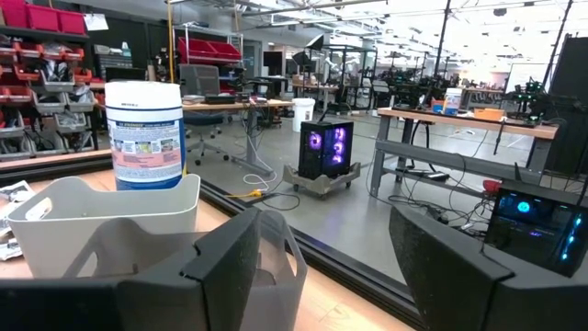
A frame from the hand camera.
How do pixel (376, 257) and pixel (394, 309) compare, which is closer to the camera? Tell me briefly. Pretty sure it's pixel (394, 309).
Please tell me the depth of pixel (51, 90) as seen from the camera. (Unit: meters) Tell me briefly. Around 2.11m.
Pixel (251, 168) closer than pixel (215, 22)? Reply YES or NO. YES
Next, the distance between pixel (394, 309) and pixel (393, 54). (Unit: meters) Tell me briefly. It's about 5.22m.
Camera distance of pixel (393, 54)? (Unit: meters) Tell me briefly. Around 4.90m.
